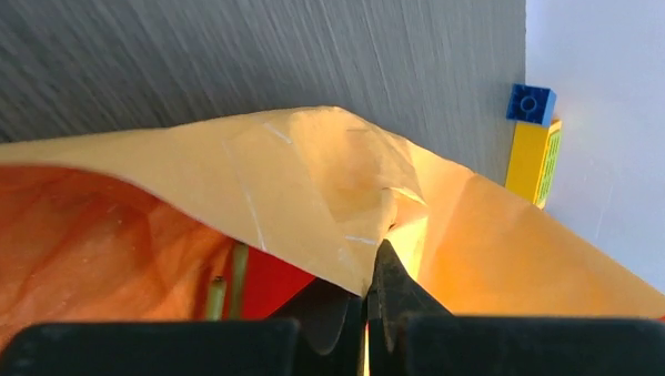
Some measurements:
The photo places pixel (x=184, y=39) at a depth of 0.13 m.
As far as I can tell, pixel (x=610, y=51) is 0.39 m from the camera.
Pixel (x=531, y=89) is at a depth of 0.41 m.
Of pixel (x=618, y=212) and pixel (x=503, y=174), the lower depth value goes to pixel (x=503, y=174).
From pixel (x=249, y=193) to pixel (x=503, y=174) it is 0.37 m.
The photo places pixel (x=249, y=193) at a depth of 0.13 m.
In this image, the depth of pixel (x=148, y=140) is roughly 0.12 m.
